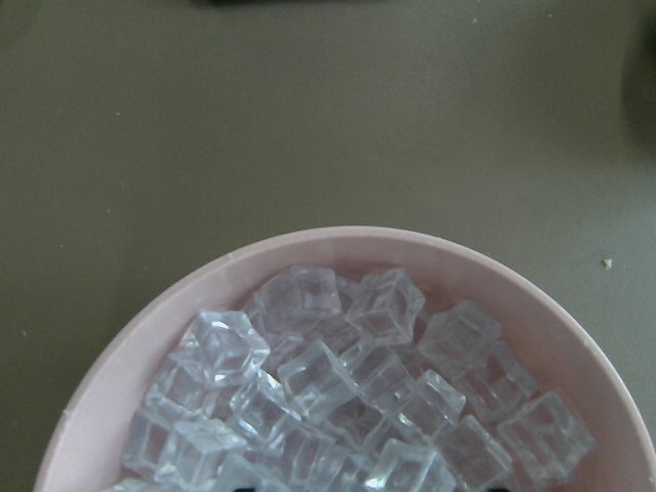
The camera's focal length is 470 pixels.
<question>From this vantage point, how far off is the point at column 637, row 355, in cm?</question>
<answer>In camera coordinates, the point at column 637, row 355 has a depth of 25.8 cm.</answer>
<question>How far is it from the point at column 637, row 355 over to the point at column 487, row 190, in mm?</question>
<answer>The actual distance between the point at column 637, row 355 and the point at column 487, row 190 is close to 121 mm.</answer>
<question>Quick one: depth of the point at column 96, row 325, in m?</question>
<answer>The z-distance from the camera to the point at column 96, row 325 is 0.244 m.</answer>
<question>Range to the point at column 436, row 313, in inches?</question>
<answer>The z-distance from the camera to the point at column 436, row 313 is 7.7 in.</answer>
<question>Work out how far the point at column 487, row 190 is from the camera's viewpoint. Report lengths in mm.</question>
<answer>Along the camera's viewing axis, the point at column 487, row 190 is 265 mm out.</answer>
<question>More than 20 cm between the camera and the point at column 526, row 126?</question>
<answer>yes</answer>
